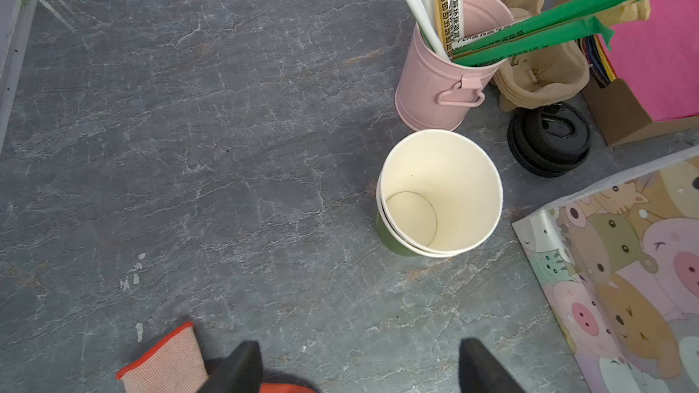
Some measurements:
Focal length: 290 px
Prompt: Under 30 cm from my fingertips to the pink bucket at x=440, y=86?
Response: yep

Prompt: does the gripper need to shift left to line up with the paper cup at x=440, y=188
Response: nope

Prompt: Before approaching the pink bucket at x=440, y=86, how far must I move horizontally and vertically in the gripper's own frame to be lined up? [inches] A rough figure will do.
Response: Shift 3 in to the right and 2 in up.

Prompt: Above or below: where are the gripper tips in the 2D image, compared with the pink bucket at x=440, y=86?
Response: The gripper tips appear below the pink bucket at x=440, y=86 in the 2D image.

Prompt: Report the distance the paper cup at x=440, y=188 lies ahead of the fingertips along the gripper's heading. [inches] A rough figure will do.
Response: About 8 in, forward only.

